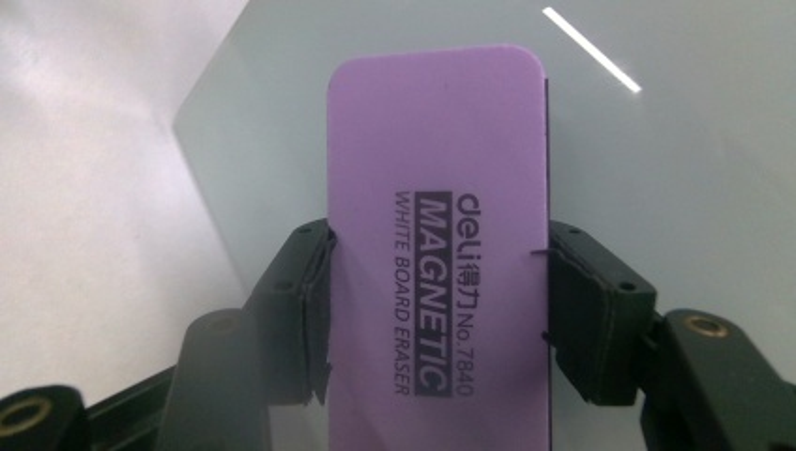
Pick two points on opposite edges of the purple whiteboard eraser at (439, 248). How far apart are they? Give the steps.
Physical size ≈ 4.1 cm
Opposite edges: (336, 248), (543, 248)
Size in pixels = 543 - 336 = 207 px
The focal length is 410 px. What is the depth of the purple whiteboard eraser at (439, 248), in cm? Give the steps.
Distance from the camera = focal length · physical size / size in pixels = 410 · 4.1 / 207 = 8.1 cm
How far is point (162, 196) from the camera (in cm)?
18.5
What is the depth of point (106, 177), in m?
0.178
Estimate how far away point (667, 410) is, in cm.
6.0
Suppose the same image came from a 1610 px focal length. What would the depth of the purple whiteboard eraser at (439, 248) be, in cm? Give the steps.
Distance from the camera = focal length · physical size / size in pixels = 1610 · 4.1 / 207 = 31.9 cm
